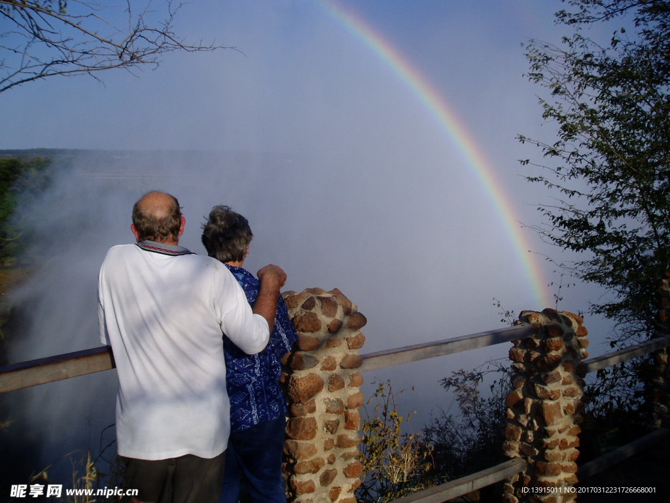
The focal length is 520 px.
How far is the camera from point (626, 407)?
5.53m

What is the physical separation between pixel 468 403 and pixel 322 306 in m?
4.16

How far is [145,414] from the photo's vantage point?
1.76 meters

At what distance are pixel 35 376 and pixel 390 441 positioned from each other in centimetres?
242

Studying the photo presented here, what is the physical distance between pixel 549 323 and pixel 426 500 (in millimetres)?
1358

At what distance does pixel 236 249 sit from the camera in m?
2.13

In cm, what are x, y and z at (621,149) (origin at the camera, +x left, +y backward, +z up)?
(-338, -616, 120)

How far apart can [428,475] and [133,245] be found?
10.0ft

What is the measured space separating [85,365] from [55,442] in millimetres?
8501

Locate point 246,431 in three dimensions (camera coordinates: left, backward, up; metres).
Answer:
(0.35, -2.05, -0.70)

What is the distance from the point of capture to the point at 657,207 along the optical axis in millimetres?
6125

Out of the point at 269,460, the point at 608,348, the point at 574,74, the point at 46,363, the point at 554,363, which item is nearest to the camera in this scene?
the point at 46,363

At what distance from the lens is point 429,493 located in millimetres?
2762

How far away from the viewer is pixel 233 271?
2.11 m

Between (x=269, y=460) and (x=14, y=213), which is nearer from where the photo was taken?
(x=269, y=460)

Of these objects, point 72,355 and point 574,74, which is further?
point 574,74

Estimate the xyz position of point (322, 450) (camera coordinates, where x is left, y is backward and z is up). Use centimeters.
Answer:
(6, -240, -91)

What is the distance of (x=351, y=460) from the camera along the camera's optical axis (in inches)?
97.9

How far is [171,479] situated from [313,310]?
0.90m

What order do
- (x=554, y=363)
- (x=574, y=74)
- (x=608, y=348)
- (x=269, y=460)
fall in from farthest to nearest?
(x=608, y=348), (x=574, y=74), (x=554, y=363), (x=269, y=460)

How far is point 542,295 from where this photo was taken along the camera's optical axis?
14906 mm

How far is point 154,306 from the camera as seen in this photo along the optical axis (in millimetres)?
1788

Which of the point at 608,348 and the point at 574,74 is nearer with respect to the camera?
the point at 574,74
